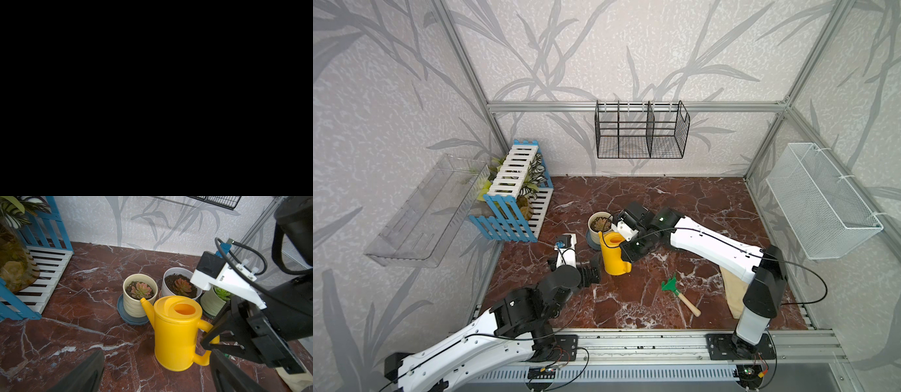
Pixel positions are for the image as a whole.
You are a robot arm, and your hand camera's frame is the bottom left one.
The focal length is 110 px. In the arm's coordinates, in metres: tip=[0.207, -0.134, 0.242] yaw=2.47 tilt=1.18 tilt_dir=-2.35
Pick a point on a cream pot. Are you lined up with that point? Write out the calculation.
Cream pot: at (140, 300)
Going straight down, the gripper lands at: (132, 379)
Error right in the picture ≈ -0.007 m, ignoring height (the point only appears right of the landing spot because of the viewpoint)
Error up in the picture ≈ 0.147 m
Picture right, in the arm's axes = (cos(yaw), sin(yaw)) = (cos(2.47), sin(2.47)) = (-0.783, 0.622)
Picture up, in the arm's axes = (-sin(yaw), cos(yaw)) = (-0.622, -0.783)
Move = error right · picture right + error up · picture up = -0.007 · (-0.783, 0.622) + 0.147 · (-0.622, -0.783) = (-0.086, -0.119) m
New position = tip + move = (0.207, -0.134) + (-0.086, -0.119) = (0.121, -0.253) m
Length of the move = √((-0.086)² + (-0.119)²) = 0.147 m
Lined up (within 0.02 m)? 0.147 ≥ 0.02, so no
